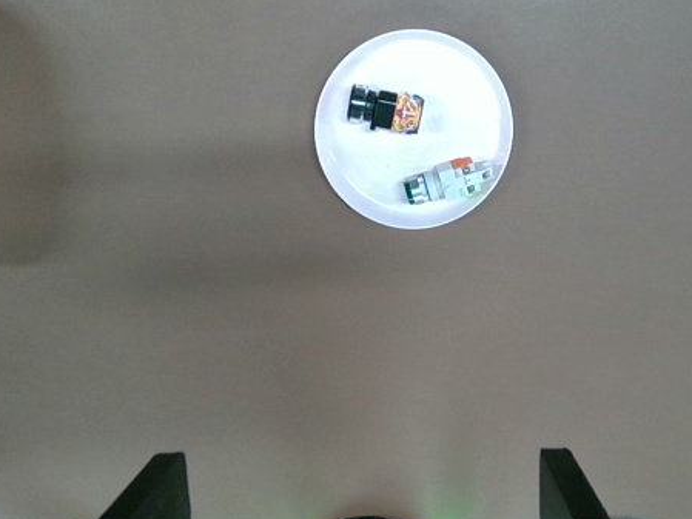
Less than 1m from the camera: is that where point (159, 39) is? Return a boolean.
True
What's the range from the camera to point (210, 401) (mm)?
679mm
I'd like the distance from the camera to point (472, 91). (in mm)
541mm
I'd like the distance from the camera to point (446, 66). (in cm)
53.6cm
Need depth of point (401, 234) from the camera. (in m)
0.599m
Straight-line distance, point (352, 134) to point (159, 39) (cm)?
19.5cm
